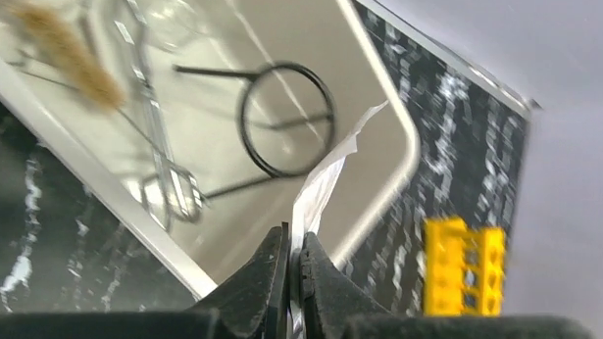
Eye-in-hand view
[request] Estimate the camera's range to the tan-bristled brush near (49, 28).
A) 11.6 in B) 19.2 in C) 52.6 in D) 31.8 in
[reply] A
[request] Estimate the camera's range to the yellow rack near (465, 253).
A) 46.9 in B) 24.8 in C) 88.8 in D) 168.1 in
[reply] B
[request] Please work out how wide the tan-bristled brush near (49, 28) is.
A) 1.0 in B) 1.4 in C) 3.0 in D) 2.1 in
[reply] A
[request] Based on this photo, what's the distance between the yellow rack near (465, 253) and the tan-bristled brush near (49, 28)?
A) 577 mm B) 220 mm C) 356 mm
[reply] A
